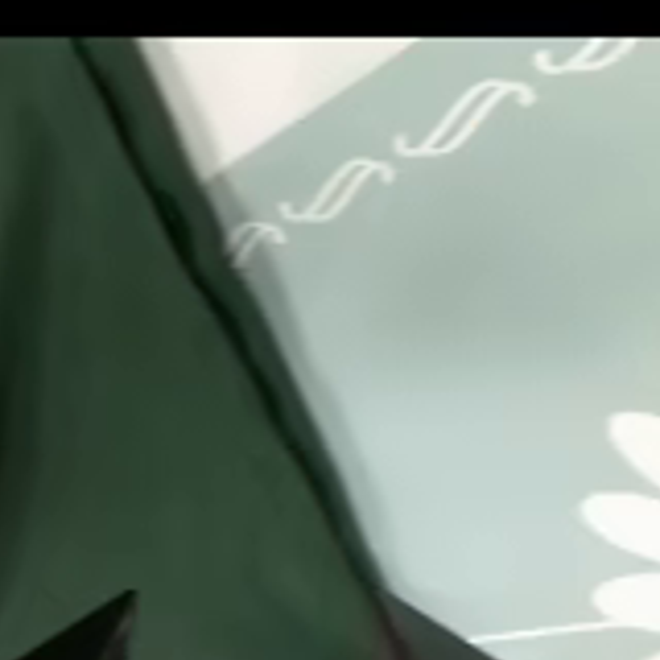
**Question:** Determine the distance from the surface at (616, 113) to the surface at (344, 200). I need it in centimetres. Tell me briefly.
**Answer:** Close to 6.4 centimeters.

**Question:** Determine the distance from the surface at (158, 484) to the surface at (274, 624). I need it in centimetres. Tell me briefly.
**Answer:** Close to 5.4 centimeters.

**Question:** Determine the distance from the surface at (154, 365) to the surface at (14, 171). I need it in centimetres. Tell me briefly.
**Answer:** Close to 7.2 centimeters.

**Question:** ok so the surface at (484, 154) and the surface at (158, 484), which one is further away from the camera in this shot
Tell me briefly.
**Answer:** My answer is the surface at (158, 484).

**Question:** Could you check which is nearer to the camera, the surface at (154, 365) or the surface at (344, 200)? Tell me briefly.
**Answer:** Going with the surface at (344, 200).

